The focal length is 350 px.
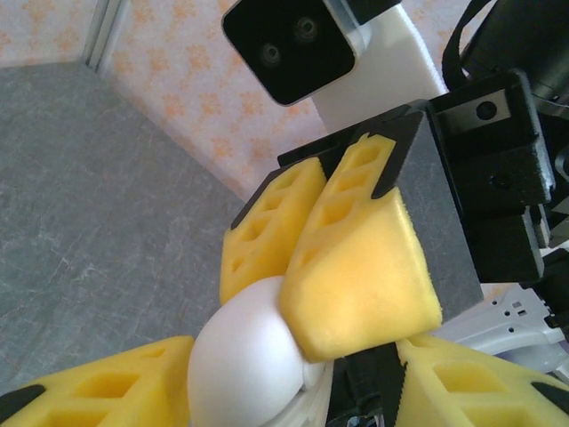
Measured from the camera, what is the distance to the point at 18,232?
43.5 centimetres

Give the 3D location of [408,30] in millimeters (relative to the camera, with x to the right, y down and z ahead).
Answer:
(47, -67, 126)

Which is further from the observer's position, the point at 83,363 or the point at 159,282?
the point at 159,282

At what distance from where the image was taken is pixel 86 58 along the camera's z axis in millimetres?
747

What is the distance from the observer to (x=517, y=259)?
113 mm

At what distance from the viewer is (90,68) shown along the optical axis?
73.1cm

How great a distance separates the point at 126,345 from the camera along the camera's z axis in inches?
16.79

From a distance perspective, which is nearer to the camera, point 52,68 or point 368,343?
point 368,343

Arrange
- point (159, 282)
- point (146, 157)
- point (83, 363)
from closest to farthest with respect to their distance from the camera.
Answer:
point (83, 363)
point (159, 282)
point (146, 157)

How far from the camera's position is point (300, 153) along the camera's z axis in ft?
0.49

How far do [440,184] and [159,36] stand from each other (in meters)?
0.77

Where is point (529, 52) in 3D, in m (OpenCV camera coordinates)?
(0.107, -0.069, 0.148)

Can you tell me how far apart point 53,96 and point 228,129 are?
32.5cm

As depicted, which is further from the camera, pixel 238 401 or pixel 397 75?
pixel 397 75

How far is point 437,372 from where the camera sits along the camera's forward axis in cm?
7.0

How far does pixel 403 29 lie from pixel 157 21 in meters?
0.71

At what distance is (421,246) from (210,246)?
0.56m

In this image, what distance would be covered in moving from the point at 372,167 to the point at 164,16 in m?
0.75

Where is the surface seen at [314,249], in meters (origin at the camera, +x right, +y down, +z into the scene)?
(0.008, 0.008, 0.078)

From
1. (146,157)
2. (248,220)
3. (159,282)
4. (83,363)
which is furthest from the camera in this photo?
(146,157)

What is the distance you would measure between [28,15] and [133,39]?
0.612 feet

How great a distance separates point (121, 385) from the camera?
0.07 meters

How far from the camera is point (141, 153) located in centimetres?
66.2
